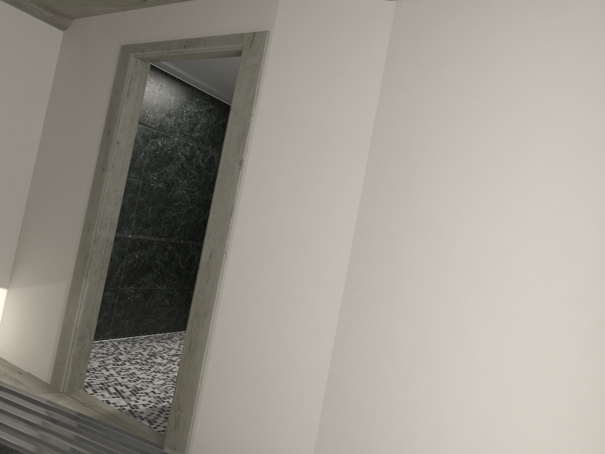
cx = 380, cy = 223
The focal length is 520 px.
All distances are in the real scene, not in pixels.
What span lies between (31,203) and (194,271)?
7.26 ft

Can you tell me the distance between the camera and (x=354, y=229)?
2.69 meters

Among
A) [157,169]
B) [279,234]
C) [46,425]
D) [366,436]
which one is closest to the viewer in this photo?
[46,425]

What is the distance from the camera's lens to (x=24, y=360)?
3.92 metres

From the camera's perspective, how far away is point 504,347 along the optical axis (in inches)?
87.0

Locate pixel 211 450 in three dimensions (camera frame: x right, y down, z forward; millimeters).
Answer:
(-932, 1251, 2847)

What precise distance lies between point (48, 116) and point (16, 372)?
2.02 m

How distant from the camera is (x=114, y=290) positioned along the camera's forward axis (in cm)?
516

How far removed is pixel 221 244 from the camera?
2.98 meters

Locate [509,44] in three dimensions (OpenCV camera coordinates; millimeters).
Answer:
(601, -826, 2391)

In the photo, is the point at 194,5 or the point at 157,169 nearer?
the point at 194,5

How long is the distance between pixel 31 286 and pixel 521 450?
3.83 m

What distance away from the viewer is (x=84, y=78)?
404 cm

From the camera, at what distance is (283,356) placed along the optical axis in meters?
2.75

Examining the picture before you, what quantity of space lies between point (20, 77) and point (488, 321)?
4.06 meters

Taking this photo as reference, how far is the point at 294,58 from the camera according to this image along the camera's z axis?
2.95 meters

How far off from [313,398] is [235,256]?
2.97 feet

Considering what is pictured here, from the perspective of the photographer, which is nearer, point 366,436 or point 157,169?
point 366,436

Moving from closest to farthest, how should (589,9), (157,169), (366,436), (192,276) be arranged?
(589,9) < (366,436) < (157,169) < (192,276)

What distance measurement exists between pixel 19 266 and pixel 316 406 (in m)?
3.03

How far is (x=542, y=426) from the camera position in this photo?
2.09 m

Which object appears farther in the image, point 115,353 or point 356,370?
point 115,353

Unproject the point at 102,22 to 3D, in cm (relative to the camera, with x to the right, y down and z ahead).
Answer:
(-216, -156, 401)
